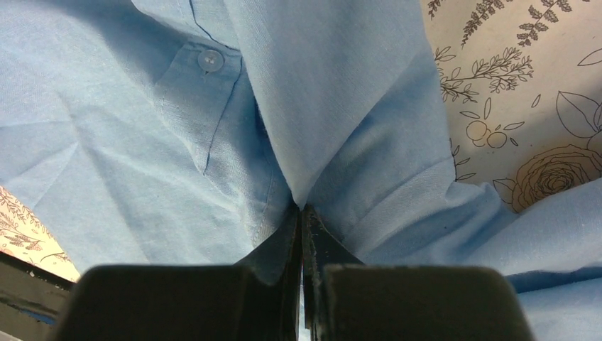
Which is closer: the surface at (252, 16), the surface at (501, 223)?
The surface at (252, 16) is closer.
Depth order question: does the surface at (213, 242) come after the surface at (344, 250) going away from the camera?
yes
Is the surface at (314, 223) farther from the camera than the surface at (513, 164)?
no
Looking at this photo, what's the depth of the surface at (266, 141)?
0.148 m from the camera.
